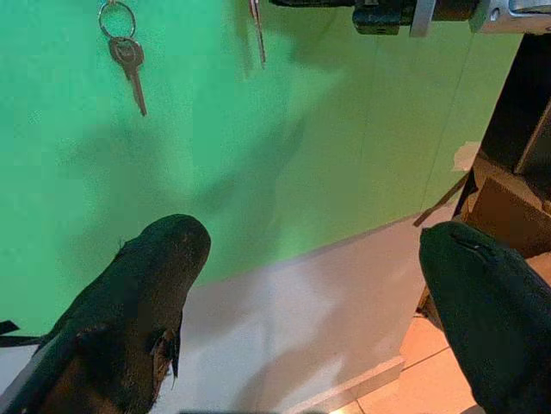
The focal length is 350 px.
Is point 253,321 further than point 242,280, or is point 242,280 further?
point 253,321

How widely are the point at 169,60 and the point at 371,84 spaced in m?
0.19

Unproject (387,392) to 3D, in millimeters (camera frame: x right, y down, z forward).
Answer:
(256, 432, 824)

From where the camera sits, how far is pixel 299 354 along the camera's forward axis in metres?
0.61

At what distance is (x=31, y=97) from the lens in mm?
226

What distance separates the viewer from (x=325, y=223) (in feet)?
1.39

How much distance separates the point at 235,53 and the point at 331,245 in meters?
0.28

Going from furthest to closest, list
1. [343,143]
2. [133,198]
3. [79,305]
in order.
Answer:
1. [343,143]
2. [133,198]
3. [79,305]

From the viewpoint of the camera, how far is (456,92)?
39.5cm

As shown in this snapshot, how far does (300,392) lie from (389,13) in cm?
71.6

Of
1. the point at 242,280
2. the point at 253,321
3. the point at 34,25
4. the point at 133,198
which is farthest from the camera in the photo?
the point at 253,321

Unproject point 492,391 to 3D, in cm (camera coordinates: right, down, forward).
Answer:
(4.0, 3.4, 6.6)

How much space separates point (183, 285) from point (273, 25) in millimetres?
238

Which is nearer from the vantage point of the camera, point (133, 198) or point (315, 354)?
point (133, 198)

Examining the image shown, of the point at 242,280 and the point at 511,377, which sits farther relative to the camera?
the point at 242,280

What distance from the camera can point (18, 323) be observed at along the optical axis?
1.046ft

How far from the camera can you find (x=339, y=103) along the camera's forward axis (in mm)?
329

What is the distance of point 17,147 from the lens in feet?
0.78

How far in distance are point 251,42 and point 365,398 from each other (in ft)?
2.69

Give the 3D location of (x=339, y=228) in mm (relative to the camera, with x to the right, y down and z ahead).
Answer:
(76, 25, 439)

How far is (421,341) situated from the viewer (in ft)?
2.91

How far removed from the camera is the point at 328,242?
44.5 cm

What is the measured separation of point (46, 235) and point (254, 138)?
187mm
